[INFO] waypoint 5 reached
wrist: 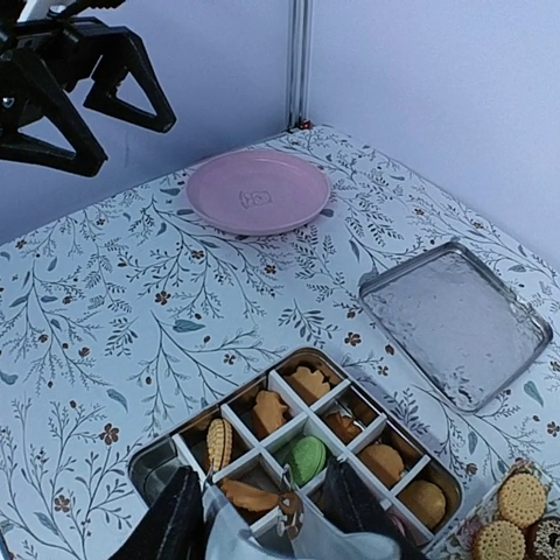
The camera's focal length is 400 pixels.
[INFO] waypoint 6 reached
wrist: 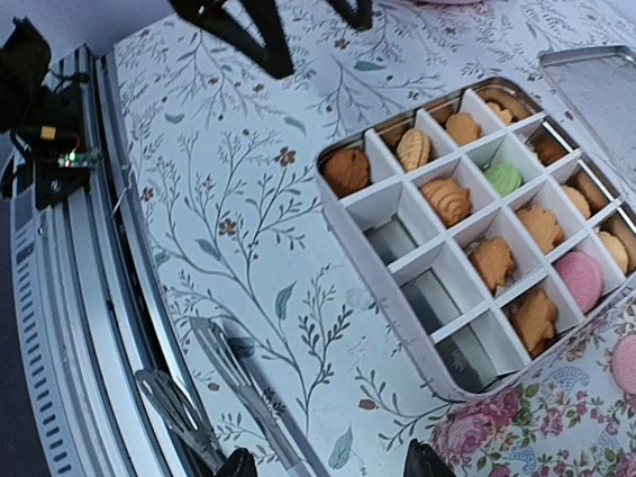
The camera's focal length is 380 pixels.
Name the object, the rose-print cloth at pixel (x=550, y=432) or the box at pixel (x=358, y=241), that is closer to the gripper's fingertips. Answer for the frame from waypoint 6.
the box

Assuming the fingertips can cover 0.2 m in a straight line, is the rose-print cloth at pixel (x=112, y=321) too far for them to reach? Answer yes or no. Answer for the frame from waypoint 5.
yes

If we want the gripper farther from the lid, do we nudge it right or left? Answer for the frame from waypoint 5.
left

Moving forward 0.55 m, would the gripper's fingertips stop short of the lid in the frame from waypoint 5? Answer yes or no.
no

